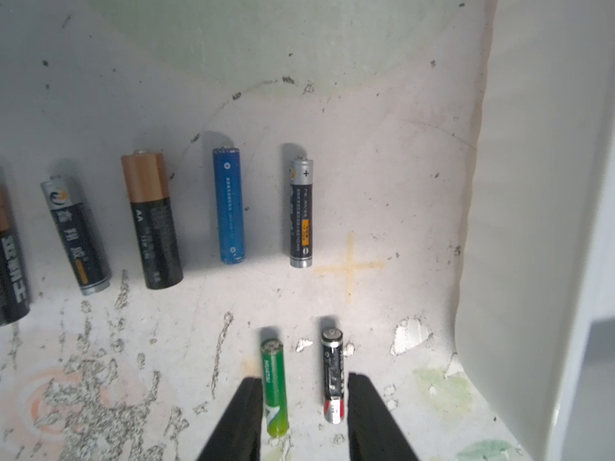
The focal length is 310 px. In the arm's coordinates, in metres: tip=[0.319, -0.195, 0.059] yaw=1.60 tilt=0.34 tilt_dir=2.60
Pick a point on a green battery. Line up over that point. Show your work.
Green battery: pixel (273, 348)
Spot straight below the gripper: (288, 297)
Gap right in the image ≈ -0.008 m
Gap up in the image ≈ -0.019 m
Image right, in the arm's axes = (cos(yaw), sin(yaw)) = (cos(1.60), sin(1.60)) = (-0.029, 1.000)
Image up, in the arm's axes = (-sin(yaw), cos(yaw)) = (-1.000, -0.029)
Move = gap right * image right + gap up * image up = -0.008 * (-0.029, 1.000) + (-0.019) * (-1.000, -0.029) = (0.019, -0.007) m
Goal = tip + move = (0.319, -0.195) + (0.019, -0.007) = (0.338, -0.202) m
Length of the move = sqrt(0.019^2 + (-0.007)^2) = 0.02025 m
Lined up before moving (within 0.02 m)? 0.02025 >= 0.02, so no
